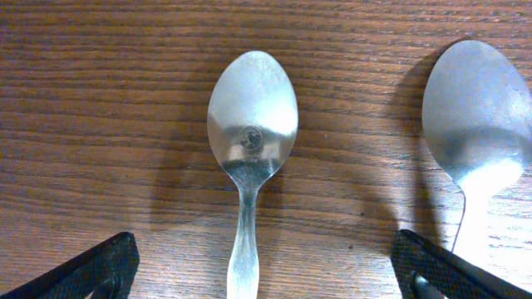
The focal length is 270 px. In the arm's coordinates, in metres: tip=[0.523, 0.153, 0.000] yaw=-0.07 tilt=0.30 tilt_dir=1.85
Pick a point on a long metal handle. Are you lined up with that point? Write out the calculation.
Long metal handle: pixel (243, 271)
Going straight down, the gripper lands at: (266, 235)
Offset right in the image ≈ -0.007 m
Offset up in the image ≈ -0.012 m
Image right, in the arm's axes = (cos(yaw), sin(yaw)) = (cos(-0.07), sin(-0.07)) = (0.998, -0.070)
Image up, in the arm's axes = (-sin(yaw), cos(yaw)) = (0.070, 0.998)
Move = offset right × image right + offset up × image up = -0.007 × (0.998, -0.070) + (-0.012) × (0.070, 0.998) = (-0.008, -0.011) m
Target = tip + move = (0.523, 0.153) + (-0.008, -0.011) = (0.515, 0.142) m
Distance to move = √((-0.008)² + (-0.011)²) = 0.014 m
Lined up (within 0.02 m)? 0.014 < 0.02, so yes
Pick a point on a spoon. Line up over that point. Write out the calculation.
Spoon: pixel (252, 117)
Going straight down, the gripper lands at: (266, 235)
Offset right in the image ≈ -0.003 m
Offset up in the image ≈ 0.045 m
Image right, in the arm's axes = (cos(yaw), sin(yaw)) = (cos(-0.07), sin(-0.07)) = (0.998, -0.070)
Image up, in the arm's axes = (-sin(yaw), cos(yaw)) = (0.070, 0.998)
Move = offset right × image right + offset up × image up = -0.003 × (0.998, -0.070) + 0.045 × (0.070, 0.998) = (0.000, 0.045) m
Target = tip + move = (0.523, 0.153) + (0.000, 0.045) = (0.523, 0.198) m
Distance to move = √(0.000² + 0.045²) = 0.045 m
Already lined up (within 0.02 m)? 0.045 ≥ 0.02, so no
